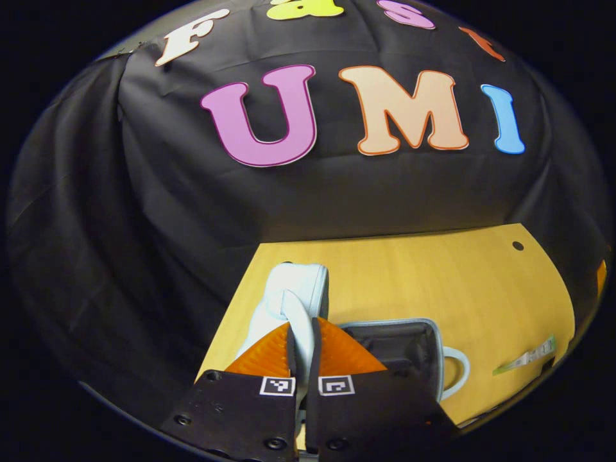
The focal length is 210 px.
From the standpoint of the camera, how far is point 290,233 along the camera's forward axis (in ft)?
2.297

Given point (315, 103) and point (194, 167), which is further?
point (194, 167)

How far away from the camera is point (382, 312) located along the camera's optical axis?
0.427 m

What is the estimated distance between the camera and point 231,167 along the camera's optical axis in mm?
556

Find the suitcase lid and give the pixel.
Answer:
[294, 289]

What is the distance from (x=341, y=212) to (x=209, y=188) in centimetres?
43.5

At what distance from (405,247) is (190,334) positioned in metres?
0.988

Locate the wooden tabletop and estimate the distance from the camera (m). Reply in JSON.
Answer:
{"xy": [441, 282], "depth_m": 0.452}

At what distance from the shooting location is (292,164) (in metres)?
0.536

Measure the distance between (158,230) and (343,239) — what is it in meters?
0.732

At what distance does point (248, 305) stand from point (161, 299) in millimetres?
465

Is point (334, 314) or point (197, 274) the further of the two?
point (197, 274)

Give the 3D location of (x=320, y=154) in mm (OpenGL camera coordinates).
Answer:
(33, 230, -508)

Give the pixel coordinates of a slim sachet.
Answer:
(528, 356)

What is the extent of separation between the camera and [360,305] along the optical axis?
0.461 metres

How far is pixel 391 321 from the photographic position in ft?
1.096

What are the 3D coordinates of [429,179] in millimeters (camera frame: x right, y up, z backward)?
(351, 170, -501)

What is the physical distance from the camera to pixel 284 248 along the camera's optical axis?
2.336 ft

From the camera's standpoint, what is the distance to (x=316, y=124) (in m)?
0.454

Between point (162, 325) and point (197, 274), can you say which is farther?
point (197, 274)
